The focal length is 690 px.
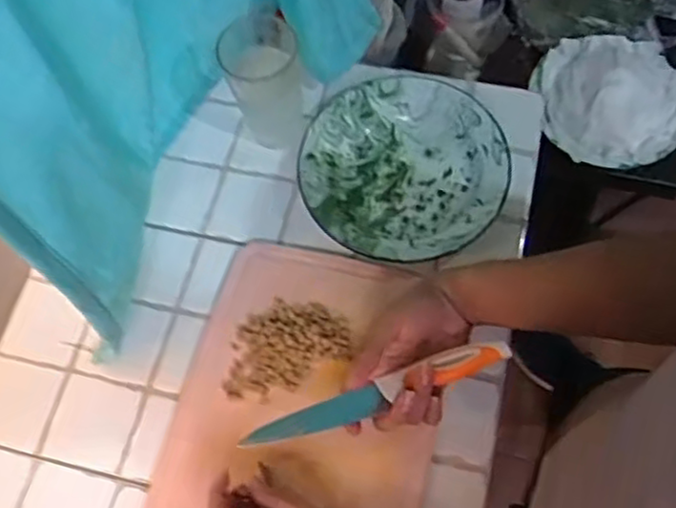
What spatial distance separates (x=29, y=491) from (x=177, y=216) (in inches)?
11.68

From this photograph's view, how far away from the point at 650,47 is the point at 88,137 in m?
0.794

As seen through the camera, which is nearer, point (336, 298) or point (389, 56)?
point (336, 298)

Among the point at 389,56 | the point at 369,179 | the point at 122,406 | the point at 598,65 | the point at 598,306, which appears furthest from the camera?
the point at 598,65

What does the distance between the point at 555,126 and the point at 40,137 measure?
66.9cm

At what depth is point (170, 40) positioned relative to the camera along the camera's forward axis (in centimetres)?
71.5

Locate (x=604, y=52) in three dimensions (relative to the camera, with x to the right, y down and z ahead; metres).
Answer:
(0.366, -0.276, 0.936)

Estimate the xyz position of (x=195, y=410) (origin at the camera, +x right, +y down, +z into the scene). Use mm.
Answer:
(-134, 147, 652)

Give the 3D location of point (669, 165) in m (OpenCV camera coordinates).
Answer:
(0.450, -0.120, 0.923)

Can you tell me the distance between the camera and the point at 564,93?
91.0 cm

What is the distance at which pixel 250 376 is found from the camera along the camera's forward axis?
65.2 cm

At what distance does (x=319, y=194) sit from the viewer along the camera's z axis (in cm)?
70.2

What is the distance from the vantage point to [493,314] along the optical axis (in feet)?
2.030

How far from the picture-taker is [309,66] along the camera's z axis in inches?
29.48

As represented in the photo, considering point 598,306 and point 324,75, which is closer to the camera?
point 598,306

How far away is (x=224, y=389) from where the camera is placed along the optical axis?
2.137ft

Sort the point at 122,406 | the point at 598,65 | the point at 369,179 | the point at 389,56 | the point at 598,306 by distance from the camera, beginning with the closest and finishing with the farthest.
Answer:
the point at 598,306 < the point at 122,406 < the point at 369,179 < the point at 389,56 < the point at 598,65

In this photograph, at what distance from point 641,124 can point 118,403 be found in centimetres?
71.4

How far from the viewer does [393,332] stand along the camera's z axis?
61.3 centimetres

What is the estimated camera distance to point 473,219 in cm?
68.4

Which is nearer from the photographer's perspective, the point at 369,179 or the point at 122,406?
the point at 122,406

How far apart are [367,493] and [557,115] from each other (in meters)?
0.555

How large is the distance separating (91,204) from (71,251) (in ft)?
0.126
